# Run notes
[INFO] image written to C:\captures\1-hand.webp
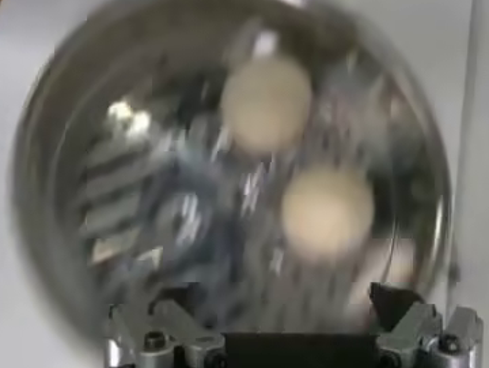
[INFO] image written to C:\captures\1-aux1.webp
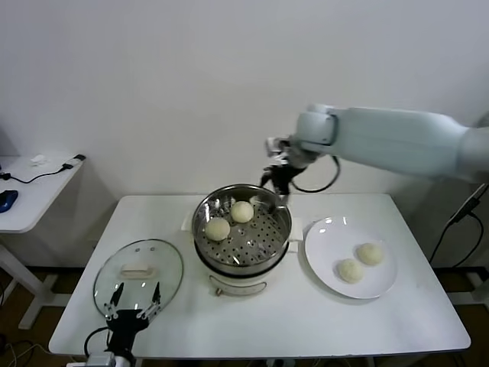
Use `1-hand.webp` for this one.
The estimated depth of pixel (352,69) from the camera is 0.36 m.
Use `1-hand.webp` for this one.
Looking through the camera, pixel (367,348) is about 0.15 m away.
